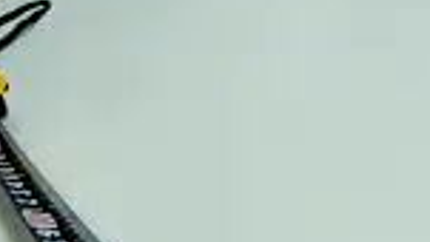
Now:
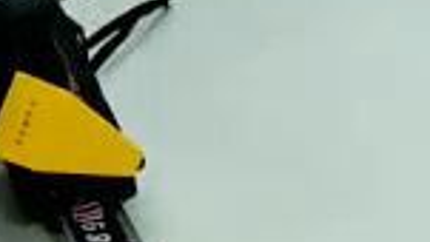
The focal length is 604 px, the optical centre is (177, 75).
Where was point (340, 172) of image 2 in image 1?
[123, 83]
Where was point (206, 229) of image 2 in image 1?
[44, 123]
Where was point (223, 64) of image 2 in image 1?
[70, 40]
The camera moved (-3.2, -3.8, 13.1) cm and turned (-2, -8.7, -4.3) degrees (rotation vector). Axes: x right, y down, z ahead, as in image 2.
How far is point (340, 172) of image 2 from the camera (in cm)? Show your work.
Same point in image 1: (123, 83)
Lens distortion: too large to triangulate
Depth ≈ 18.6 cm
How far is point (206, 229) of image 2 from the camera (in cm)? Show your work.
Same point in image 1: (44, 123)
Lens distortion: small
Without the rotation = (44, 123) rotated by (2, 8.7, 4.3) degrees = (135, 95)
Parallax in y = 95 − 229 = -134 px
Pixels from centre = 95 − 75 = 20 px
Depth = (focal length × move down − pixels from centre × move ahead) ÷ parallax = (604 × (-3.8) − 20 × 13.1) ÷ (-134) = (-2295.2 − 262) ÷ (-134) = -2557.2 ÷ (-134) = 19.1 cm
